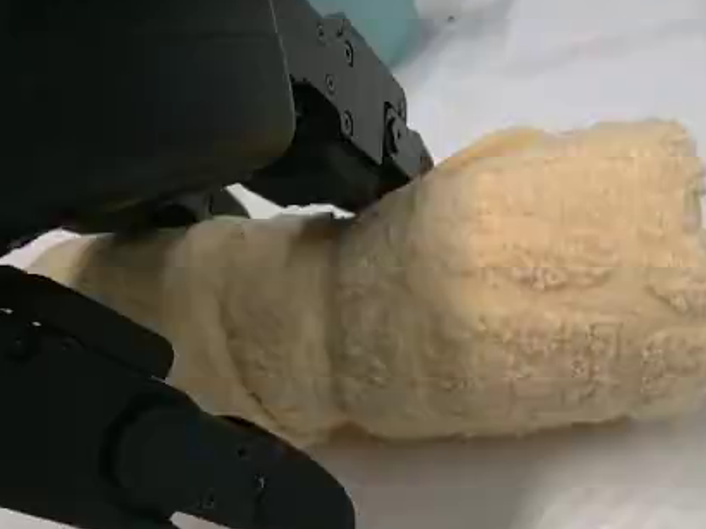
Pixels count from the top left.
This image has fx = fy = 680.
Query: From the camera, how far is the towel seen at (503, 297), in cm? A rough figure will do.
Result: 12 cm
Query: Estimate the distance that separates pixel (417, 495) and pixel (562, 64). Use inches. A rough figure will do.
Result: 7 in
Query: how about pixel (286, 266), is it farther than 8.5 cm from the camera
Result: yes
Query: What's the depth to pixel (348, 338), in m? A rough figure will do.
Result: 0.14 m
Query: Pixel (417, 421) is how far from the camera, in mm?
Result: 140 mm
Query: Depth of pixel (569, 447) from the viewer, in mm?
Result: 153 mm
